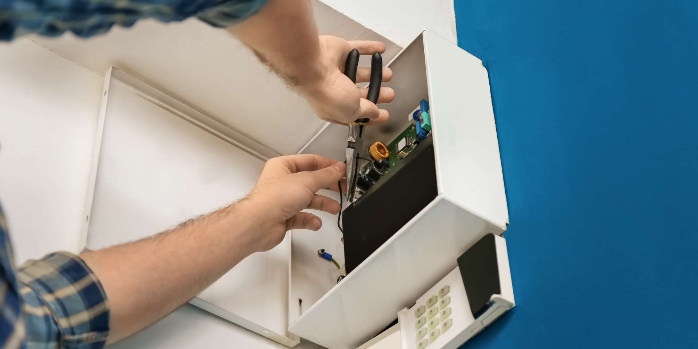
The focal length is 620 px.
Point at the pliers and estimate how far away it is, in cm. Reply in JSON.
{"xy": [359, 123], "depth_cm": 66.2}
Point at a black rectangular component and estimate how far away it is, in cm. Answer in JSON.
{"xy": [389, 204], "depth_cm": 63.4}
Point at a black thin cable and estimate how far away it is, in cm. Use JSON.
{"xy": [340, 206], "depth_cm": 73.8}
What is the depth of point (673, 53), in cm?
55.4
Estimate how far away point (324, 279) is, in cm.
77.7
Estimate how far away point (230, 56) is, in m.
0.734
